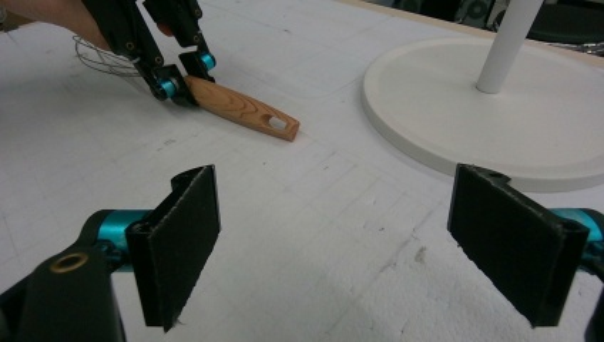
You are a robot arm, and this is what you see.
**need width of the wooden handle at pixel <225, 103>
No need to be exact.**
Probably around 2 cm.

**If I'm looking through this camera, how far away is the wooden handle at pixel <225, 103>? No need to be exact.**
Maybe 25 cm.

